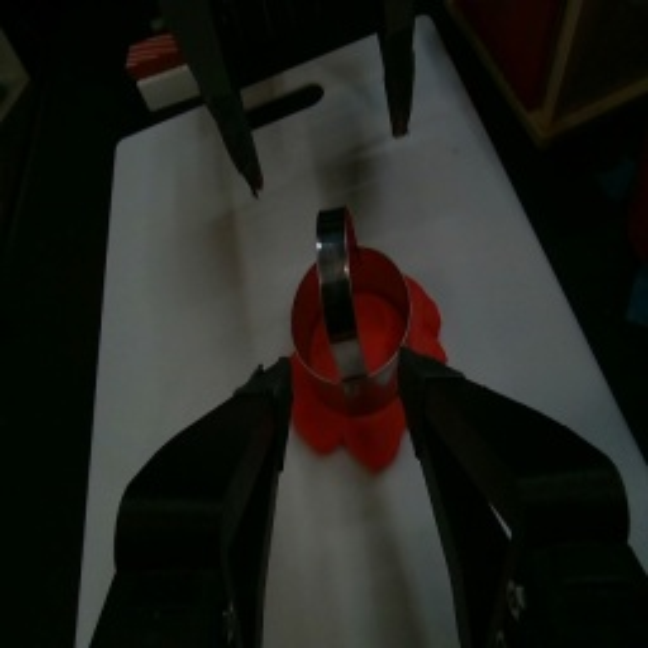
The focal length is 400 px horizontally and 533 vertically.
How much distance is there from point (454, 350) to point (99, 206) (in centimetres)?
29.7

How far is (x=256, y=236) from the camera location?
0.279 m

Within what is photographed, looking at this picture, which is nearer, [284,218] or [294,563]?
[294,563]

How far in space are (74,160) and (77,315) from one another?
144mm

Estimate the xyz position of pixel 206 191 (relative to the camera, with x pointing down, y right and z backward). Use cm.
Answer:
(-7.8, -9.0, -31.0)

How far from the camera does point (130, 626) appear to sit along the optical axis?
0.065 meters

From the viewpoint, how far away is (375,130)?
29.8 cm

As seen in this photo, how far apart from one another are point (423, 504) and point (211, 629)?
0.144 m

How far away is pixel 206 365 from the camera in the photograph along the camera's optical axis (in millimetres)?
246

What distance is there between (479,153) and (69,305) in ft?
1.005

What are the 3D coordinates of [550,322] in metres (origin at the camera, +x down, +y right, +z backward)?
(-0.001, 0.123, -0.211)

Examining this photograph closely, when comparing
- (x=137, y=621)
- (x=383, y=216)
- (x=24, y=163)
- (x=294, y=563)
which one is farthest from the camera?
(x=24, y=163)

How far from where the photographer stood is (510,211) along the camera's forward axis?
24.4 centimetres

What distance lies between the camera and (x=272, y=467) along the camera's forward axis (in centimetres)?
11.9

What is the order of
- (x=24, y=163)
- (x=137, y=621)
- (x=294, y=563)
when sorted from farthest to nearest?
(x=24, y=163) > (x=294, y=563) > (x=137, y=621)

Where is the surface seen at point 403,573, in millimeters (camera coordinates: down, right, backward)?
(85, 38, -180)

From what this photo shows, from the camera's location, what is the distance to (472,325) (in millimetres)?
219

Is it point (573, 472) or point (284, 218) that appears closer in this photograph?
point (573, 472)

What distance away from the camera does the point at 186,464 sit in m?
0.081

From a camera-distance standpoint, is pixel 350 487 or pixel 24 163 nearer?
pixel 350 487

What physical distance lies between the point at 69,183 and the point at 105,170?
0.034 m

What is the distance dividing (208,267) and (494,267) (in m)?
0.186

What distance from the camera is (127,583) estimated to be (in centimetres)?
6.9
